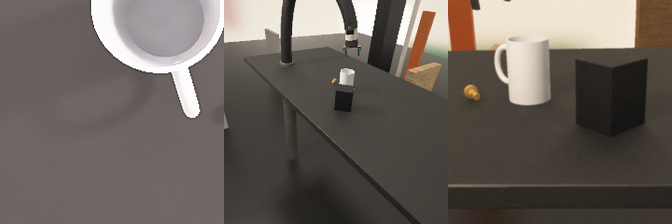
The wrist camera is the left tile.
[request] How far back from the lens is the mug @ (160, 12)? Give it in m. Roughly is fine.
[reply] 0.25 meters
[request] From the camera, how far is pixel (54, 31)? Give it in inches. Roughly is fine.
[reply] 11 inches
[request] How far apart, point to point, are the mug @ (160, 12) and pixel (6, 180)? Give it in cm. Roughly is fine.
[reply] 22 centimeters
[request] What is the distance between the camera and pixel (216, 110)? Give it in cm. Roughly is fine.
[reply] 27 centimeters
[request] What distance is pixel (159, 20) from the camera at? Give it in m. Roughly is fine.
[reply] 0.26 meters
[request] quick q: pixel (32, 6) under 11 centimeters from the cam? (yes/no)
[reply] no
